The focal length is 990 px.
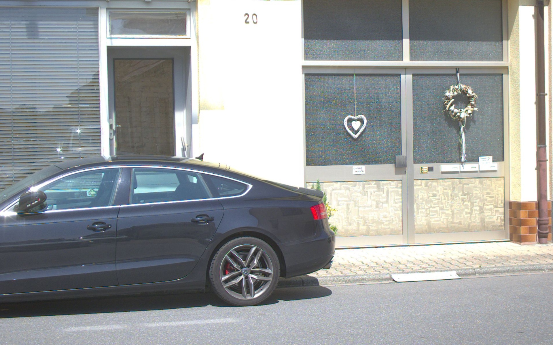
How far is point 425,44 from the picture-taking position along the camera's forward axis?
12641mm

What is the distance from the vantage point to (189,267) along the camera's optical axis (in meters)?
8.72

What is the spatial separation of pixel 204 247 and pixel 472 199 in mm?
5211

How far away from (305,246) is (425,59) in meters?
4.47

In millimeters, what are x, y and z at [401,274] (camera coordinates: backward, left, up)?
(-11074, -1427, -1184)

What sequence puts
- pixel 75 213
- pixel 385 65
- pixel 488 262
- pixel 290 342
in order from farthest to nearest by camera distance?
1. pixel 385 65
2. pixel 488 262
3. pixel 75 213
4. pixel 290 342

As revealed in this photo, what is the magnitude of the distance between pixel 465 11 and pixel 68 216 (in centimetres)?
646

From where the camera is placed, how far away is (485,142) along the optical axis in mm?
12896

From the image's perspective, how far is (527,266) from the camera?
1150cm

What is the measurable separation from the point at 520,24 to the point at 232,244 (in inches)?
234

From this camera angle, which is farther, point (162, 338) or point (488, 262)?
point (488, 262)

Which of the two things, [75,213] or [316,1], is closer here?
[75,213]

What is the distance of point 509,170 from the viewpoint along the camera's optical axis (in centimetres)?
1304

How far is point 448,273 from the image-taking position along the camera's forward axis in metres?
11.2

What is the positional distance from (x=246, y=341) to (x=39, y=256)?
221cm

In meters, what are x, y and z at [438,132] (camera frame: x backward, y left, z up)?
(-12.77, -2.12, 0.47)

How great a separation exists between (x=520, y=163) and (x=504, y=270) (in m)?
2.19

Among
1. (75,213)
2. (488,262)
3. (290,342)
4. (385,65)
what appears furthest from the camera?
(385,65)

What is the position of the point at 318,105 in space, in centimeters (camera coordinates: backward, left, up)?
(-1234, -55, 79)

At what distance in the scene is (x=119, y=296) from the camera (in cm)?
867

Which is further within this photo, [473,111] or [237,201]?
[473,111]

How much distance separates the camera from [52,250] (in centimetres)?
842

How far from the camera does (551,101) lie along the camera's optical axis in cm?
1266
